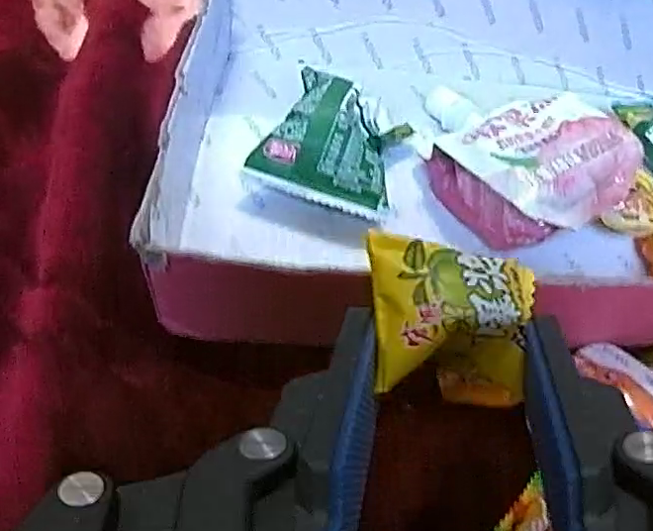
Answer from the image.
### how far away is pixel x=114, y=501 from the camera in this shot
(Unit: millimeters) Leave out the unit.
79

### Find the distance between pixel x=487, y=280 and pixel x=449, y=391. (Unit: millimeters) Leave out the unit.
93

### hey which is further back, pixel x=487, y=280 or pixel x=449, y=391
pixel x=449, y=391

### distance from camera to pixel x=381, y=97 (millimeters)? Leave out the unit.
287

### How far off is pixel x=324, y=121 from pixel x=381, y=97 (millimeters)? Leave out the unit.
73

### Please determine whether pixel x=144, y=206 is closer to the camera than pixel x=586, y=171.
Yes.

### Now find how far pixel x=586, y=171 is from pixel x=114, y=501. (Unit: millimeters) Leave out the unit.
196

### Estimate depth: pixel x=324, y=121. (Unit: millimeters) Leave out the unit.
225

